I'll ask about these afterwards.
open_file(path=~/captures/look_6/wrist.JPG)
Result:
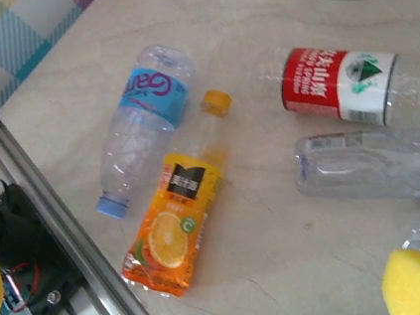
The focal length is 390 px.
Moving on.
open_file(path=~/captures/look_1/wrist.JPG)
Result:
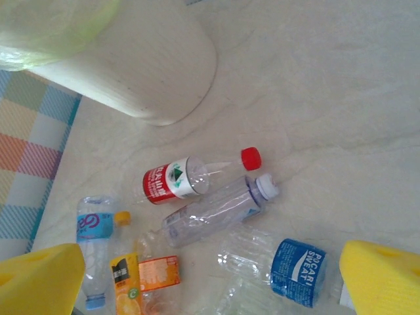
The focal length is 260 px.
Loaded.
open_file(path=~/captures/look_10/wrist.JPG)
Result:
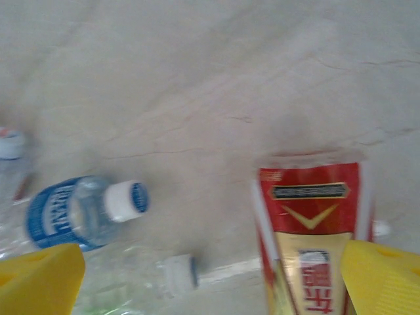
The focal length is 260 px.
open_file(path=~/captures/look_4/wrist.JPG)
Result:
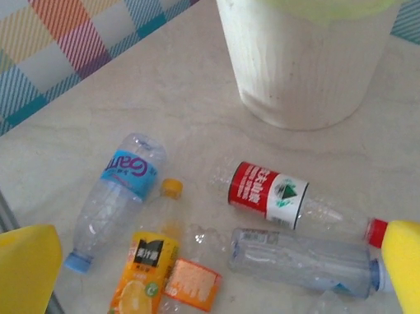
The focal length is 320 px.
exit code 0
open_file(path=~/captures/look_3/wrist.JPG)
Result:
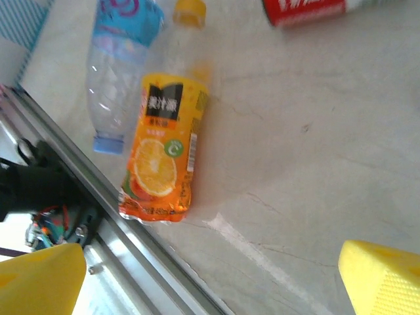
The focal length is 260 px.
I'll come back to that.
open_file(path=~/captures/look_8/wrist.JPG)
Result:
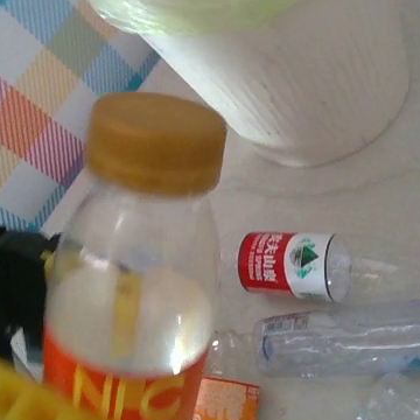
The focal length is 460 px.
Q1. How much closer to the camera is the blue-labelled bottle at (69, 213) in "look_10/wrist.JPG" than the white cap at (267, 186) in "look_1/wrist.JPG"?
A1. 0.142 metres

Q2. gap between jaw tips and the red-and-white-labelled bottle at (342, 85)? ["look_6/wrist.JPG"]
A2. 0.283 metres

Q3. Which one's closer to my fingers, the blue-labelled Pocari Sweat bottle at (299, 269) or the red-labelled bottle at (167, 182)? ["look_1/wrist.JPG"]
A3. the blue-labelled Pocari Sweat bottle

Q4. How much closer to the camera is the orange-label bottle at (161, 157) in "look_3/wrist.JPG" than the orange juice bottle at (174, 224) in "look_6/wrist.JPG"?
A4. 0.140 metres

